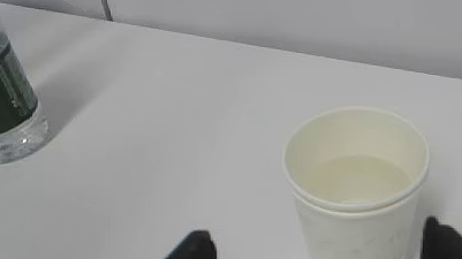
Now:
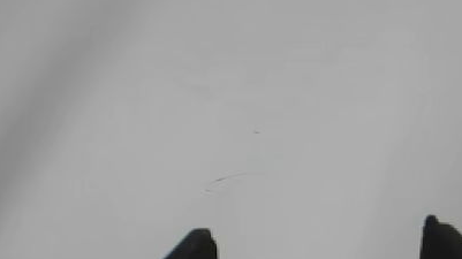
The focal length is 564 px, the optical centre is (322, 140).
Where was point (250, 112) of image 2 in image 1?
out of view
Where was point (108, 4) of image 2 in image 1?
out of view
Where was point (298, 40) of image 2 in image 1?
out of view
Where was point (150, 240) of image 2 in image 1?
out of view
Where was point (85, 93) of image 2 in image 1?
out of view
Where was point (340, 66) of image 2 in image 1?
out of view
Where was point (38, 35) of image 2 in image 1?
out of view
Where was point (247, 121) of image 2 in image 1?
out of view
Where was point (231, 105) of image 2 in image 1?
out of view
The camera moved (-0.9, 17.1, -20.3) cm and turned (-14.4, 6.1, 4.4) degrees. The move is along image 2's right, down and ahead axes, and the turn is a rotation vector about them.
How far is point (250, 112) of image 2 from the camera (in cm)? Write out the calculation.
Match in image 1: out of view, so can't triangulate
Estimated depth ≈ 42.3 cm
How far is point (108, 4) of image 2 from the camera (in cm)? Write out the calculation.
Match in image 1: out of view, so can't triangulate
Estimated depth ≈ 50.3 cm
